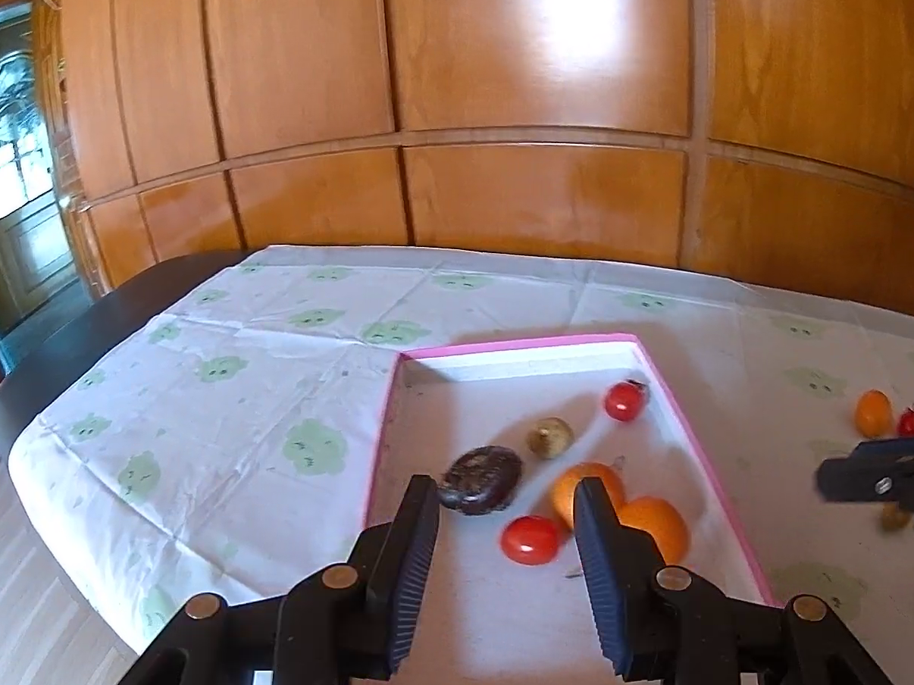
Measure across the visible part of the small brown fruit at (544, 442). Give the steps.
Actual size ≈ 2.8 cm
Opposite edges: (533, 454), (565, 422)
Apparent size = sqrt((565 - 533)^2 + (454 - 422)^2) = 45 px
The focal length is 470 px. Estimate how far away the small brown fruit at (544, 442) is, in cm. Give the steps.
Distance from the camera = focal length * actual size / apparent size = 470 * 2.8 / 45 = 29.2 cm
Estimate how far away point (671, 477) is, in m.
0.273
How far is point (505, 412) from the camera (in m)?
0.334
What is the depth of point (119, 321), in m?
0.546
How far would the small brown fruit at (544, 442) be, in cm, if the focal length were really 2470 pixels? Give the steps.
Distance from the camera = focal length * actual size / apparent size = 2470 * 2.8 / 45 = 153.7 cm
